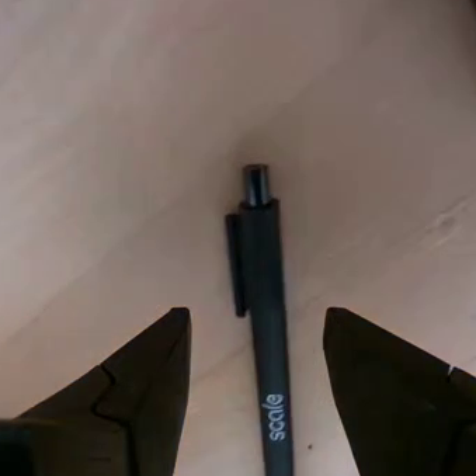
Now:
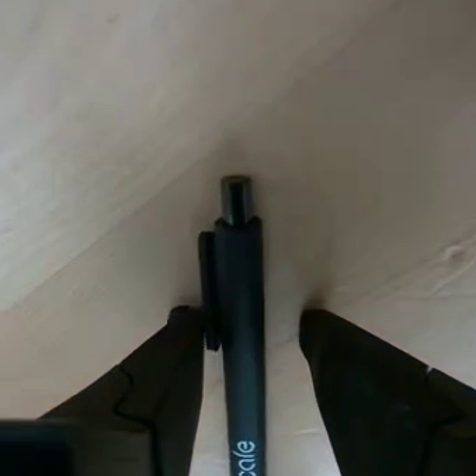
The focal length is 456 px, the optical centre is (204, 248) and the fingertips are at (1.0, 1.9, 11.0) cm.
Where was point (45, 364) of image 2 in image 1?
[89, 341]
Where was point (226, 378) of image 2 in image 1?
[254, 339]
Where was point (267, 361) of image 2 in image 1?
[288, 326]
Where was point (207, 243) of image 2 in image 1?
[232, 223]
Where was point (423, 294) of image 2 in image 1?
[421, 255]
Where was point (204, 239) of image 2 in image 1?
[229, 220]
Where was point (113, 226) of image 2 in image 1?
[149, 216]
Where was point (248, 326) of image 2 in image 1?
[271, 295]
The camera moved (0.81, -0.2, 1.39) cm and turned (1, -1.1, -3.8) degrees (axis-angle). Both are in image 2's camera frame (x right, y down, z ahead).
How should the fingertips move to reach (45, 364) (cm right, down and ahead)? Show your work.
In image 1: (89, 341)
Lens distortion: small
Corrected for the turn = (89, 341) rotated by (-1, 1.1, 3.8) degrees = (92, 341)
Disparity in x = 92 - 45 = 47 px
Pixels from centre = 92 - 204 = -112 px
Depth = (focal length * move right - pixels from centre * move ahead) / disparity = (456 * 0.81 - (-112) * 1.39) / 47 = (369.36 - (-155.68)) / 47 = 525.04 / 47 = 11.2 cm
Right of the camera = (x - centre x) * depth / focal length = (45 - 204) * 11.2 / 456 = -3.9 cm
Down from the camera = (y - centre y) * depth / focal length = (364 - 248) * 11.2 / 456 = 2.8 cm
Offset = (right, down, depth) - fingertips = (-3.9, 2.8, 11.2) - (1.0, 1.9, 11.0) = (-4.9, 0.9, 0.2) cm
If I closed now, would that point be between the fingertips? maybe
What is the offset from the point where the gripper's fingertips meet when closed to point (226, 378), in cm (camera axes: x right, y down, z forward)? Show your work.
In image 1: (254, 339)
Lens distortion: small
Corrected for the turn = (254, 339) rotated by (-1, 1.1, 3.8) degrees = (257, 351)
Disparity in x = 257 - 226 = 31 px
Pixels from centre = 257 - 204 = 53 px
Depth = (focal length * move right - pixels from centre * move ahead) / disparity = (456 * 0.81 - 53 * 1.39) / 31 = (369.36 - 73.67) / 31 = 295.69 / 31 = 9.5 cm
Right of the camera = (x - centre x) * depth / focal length = (226 - 204) * 9.5 / 456 = 0.5 cm
Down from the camera = (y - centre y) * depth / focal length = (378 - 248) * 9.5 / 456 = 2.7 cm
Offset = (right, down, depth) - fingertips = (0.5, 2.7, 9.5) - (1.0, 1.9, 11.0) = (-0.5, 0.8, -1.5) cm
If I closed now, would that point be between the fingertips? yes
